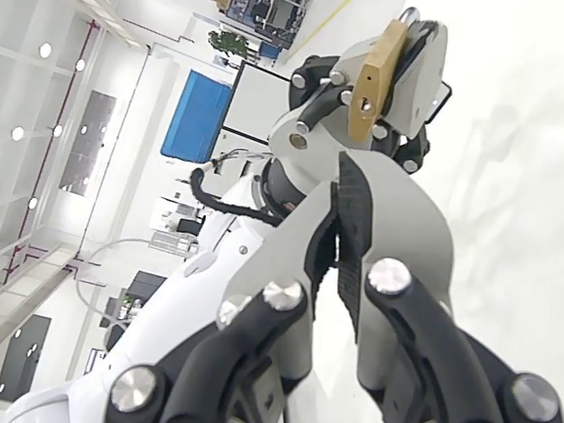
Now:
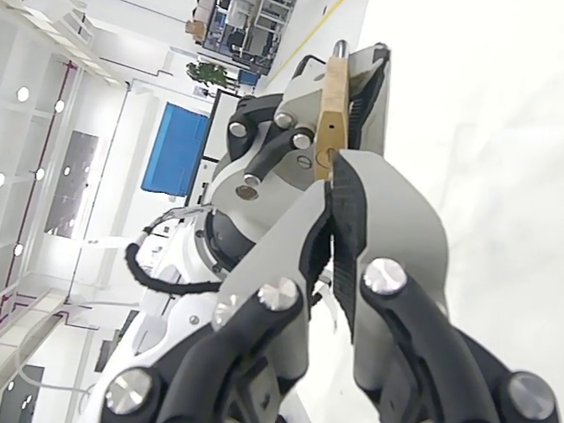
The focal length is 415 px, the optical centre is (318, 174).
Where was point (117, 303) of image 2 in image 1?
[125, 262]
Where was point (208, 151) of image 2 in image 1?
[228, 122]
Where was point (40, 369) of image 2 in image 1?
[47, 320]
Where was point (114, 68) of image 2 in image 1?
[136, 31]
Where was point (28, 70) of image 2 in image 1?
[52, 26]
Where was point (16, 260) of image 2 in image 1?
[29, 213]
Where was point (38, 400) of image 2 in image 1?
[43, 348]
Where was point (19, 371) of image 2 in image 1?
[27, 320]
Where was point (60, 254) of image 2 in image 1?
[72, 211]
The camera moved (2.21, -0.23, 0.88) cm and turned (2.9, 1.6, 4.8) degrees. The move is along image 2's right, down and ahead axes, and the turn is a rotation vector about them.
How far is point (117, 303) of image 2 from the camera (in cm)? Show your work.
Match in image 1: (125, 262)
Lens distortion: too large to triangulate
Depth ≈ 587.8 cm
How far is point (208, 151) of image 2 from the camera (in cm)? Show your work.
Match in image 1: (228, 122)
Lens distortion: small
Corrected for the turn = (228, 122) rotated by (-2.9, -1.6, -4.8) degrees = (213, 151)
Shift in x = 213 − 208 = 5 px, too small to triangulate
Depth ≈ 224.3 cm
